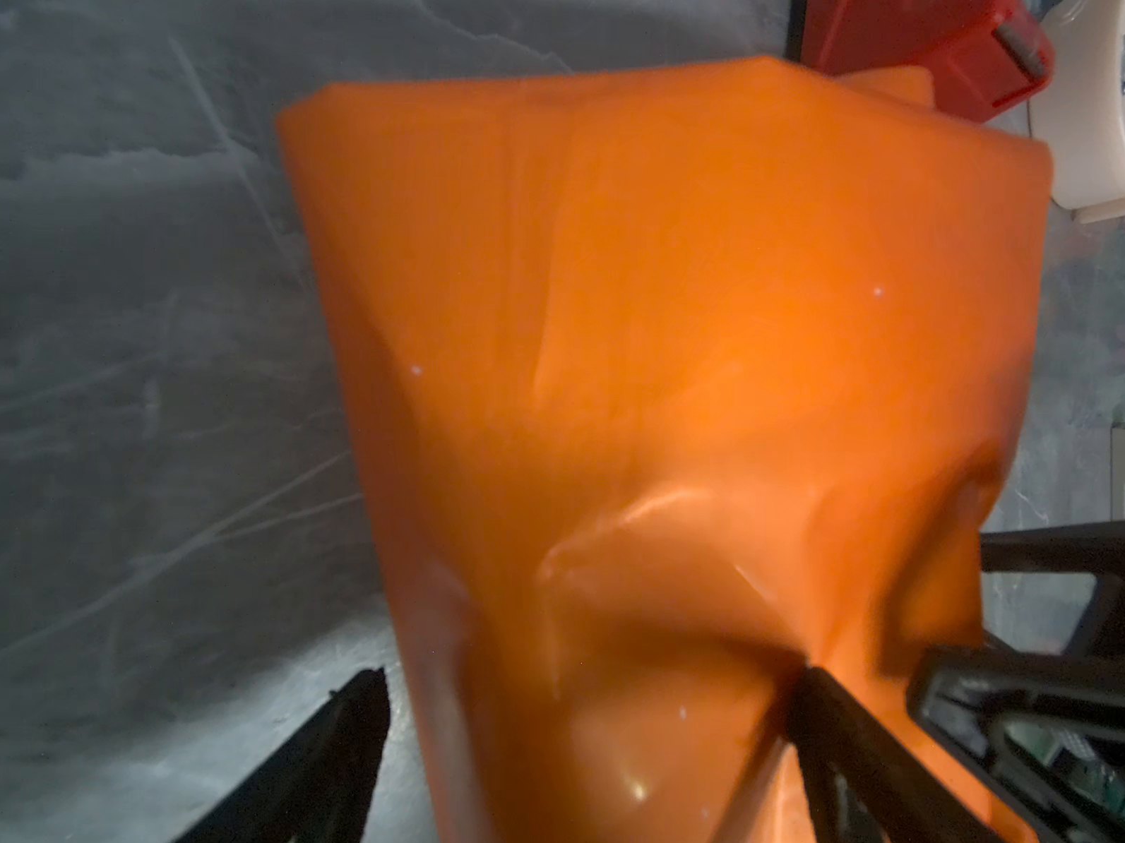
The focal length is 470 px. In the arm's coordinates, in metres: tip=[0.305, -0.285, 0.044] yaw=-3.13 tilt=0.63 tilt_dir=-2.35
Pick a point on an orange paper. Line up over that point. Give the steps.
Orange paper: pixel (683, 291)
Spot straight below the gripper: (590, 702)
Error right in the picture: about -0.001 m
Error up in the picture: about 0.069 m
Picture right, in the arm's axes = (cos(yaw), sin(yaw)) = (cos(-3.13), sin(-3.13)) = (-1.000, -0.012)
Picture up, in the arm's axes = (-sin(yaw), cos(yaw)) = (0.012, -1.000)
Move = error right * picture right + error up * picture up = -0.001 * (-1.000, -0.012) + 0.069 * (0.012, -1.000) = (0.002, -0.069) m
Target = tip + move = (0.305, -0.285) + (0.002, -0.069) = (0.307, -0.354) m
Distance to move = sqrt(0.002^2 + (-0.069)^2) = 0.069 m
Lined up to begin with (within 0.02 m)? 0.069 >= 0.02, so no
